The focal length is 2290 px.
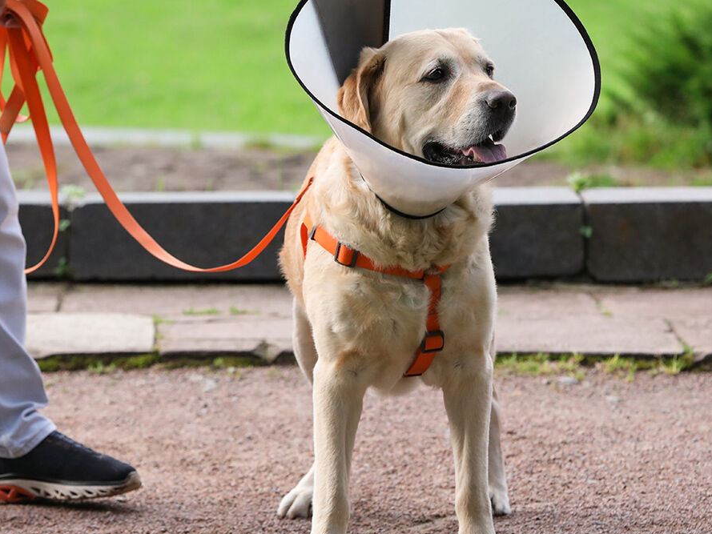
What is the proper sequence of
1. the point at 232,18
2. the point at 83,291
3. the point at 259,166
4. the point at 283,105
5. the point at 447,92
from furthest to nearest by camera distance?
the point at 232,18, the point at 283,105, the point at 259,166, the point at 83,291, the point at 447,92

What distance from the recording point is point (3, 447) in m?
7.11

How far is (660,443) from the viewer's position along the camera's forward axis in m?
8.09

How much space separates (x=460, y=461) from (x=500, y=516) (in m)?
0.83

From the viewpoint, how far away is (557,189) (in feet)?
37.5

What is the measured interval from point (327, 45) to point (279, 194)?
16.6 ft

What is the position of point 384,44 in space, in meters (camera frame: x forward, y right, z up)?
(6.31, 0.08, 0.61)

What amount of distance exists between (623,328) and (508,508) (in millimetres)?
3156

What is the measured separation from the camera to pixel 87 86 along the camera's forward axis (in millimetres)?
19985

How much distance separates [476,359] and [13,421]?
5.66 feet

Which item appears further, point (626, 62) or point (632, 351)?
point (626, 62)

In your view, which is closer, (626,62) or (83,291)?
(83,291)

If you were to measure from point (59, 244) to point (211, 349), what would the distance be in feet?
5.42

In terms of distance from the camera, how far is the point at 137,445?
8223 millimetres

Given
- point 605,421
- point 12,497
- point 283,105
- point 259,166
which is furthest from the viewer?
point 283,105

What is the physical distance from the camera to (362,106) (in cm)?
608

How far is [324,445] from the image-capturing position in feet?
20.0

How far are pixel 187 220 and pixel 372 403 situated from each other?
2468 millimetres

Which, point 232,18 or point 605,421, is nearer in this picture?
point 605,421

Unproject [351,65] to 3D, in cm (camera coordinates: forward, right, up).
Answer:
(636, -1, 56)

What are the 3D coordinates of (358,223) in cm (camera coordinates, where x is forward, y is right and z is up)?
(606, 1, 11)

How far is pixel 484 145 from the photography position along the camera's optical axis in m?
5.82

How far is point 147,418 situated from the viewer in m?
8.68
